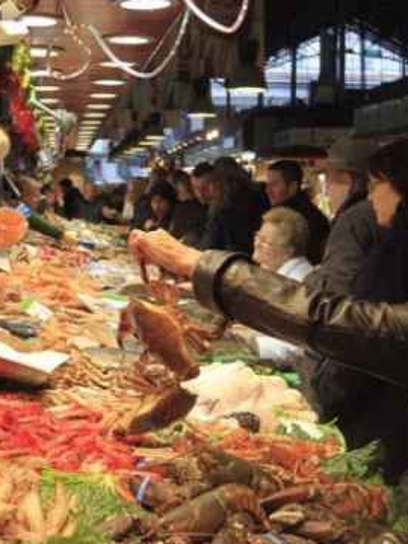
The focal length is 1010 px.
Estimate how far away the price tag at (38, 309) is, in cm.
505.7
